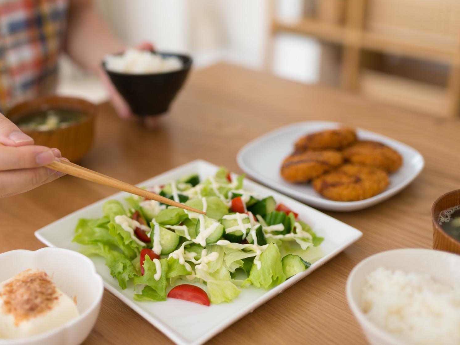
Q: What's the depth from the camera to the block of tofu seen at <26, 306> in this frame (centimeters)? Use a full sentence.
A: The distance from the camera to the block of tofu seen at <26, 306> is 58.8 centimeters.
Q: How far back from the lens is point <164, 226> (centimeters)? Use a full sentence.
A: The range from the camera to point <164, 226> is 70.3 centimeters.
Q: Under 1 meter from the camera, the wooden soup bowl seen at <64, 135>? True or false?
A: True
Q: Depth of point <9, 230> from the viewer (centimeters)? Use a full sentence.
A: The distance between the lens and point <9, 230> is 76.2 centimeters.
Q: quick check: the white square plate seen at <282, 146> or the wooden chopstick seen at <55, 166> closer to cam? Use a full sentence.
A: Of the white square plate seen at <282, 146> and the wooden chopstick seen at <55, 166>, the lower depth value goes to the wooden chopstick.
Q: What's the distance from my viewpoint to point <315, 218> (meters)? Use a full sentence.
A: From the viewpoint of this photo, point <315, 218> is 0.725 meters away.
